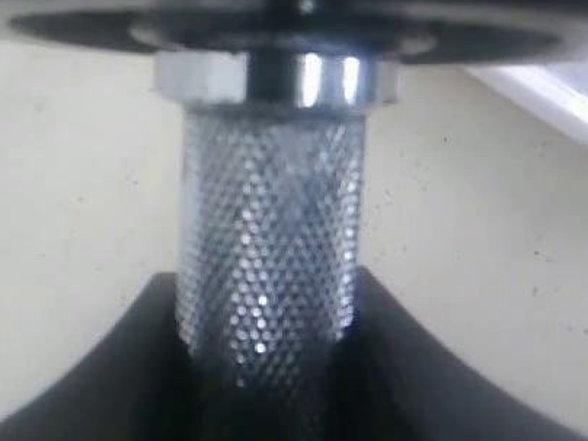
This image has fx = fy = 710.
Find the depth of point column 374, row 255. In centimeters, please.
19.9
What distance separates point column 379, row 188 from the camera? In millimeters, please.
206
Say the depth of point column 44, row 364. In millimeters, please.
210
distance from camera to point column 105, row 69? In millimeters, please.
249
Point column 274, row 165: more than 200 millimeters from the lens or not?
no
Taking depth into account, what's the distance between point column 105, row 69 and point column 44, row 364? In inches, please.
4.1
